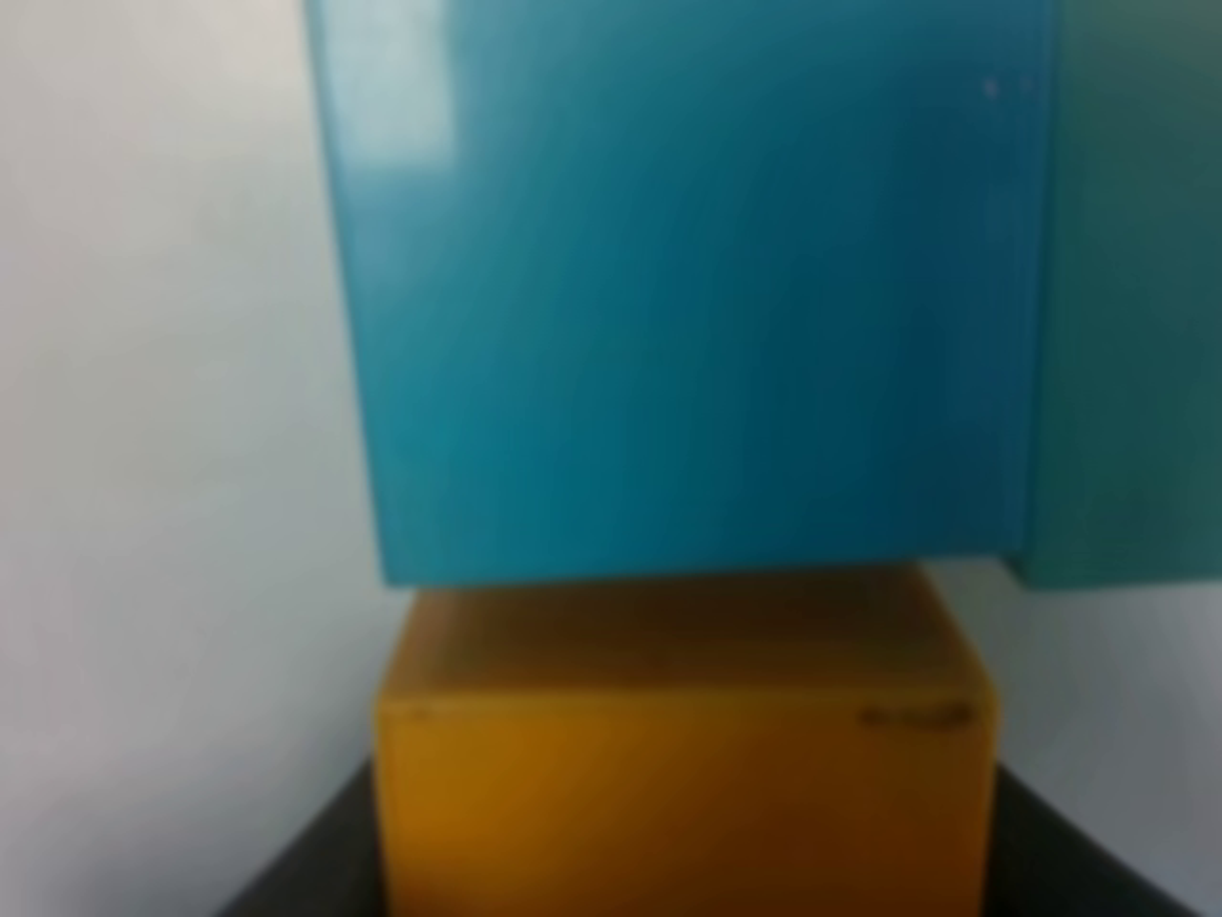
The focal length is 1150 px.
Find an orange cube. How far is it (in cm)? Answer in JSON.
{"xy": [766, 744], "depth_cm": 8.2}
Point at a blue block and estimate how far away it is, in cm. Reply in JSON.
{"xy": [694, 258], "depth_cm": 6.8}
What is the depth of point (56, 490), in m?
0.107
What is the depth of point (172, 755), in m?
0.104
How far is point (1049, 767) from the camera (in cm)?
11.9
